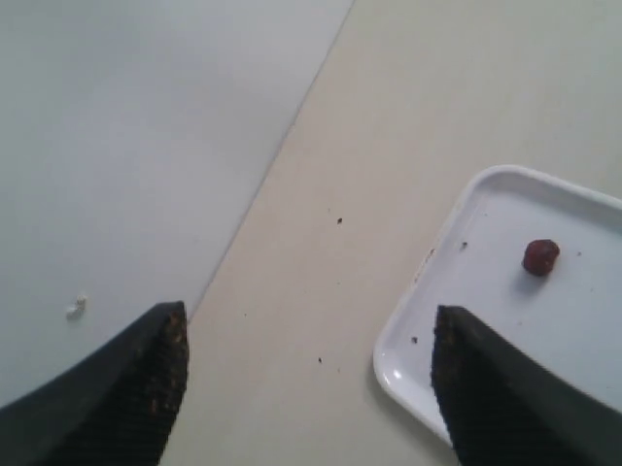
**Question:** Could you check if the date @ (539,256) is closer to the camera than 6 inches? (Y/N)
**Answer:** N.

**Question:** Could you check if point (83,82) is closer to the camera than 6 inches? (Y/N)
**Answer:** N.

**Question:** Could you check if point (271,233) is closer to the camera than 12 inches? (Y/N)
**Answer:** N.

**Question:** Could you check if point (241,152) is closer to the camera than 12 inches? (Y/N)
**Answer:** N.

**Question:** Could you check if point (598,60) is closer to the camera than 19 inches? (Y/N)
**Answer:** Y.

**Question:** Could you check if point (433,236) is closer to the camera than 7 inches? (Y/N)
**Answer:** N.

